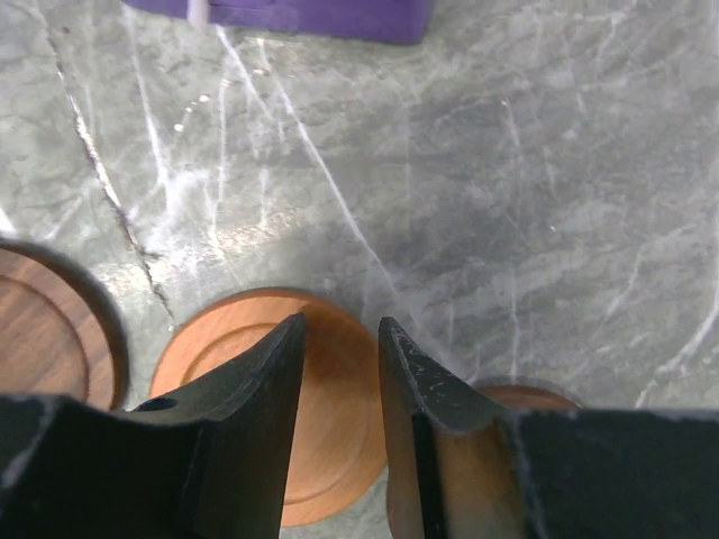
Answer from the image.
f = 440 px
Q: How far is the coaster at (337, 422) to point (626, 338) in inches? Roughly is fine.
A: Around 4 inches.
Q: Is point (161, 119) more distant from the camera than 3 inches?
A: Yes.
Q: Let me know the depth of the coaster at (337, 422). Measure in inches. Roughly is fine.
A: Around 6 inches.
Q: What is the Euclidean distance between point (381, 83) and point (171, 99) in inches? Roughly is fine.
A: Around 3 inches.
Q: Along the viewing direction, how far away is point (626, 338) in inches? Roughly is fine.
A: Around 6 inches.
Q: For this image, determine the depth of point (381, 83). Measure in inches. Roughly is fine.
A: Around 6 inches.
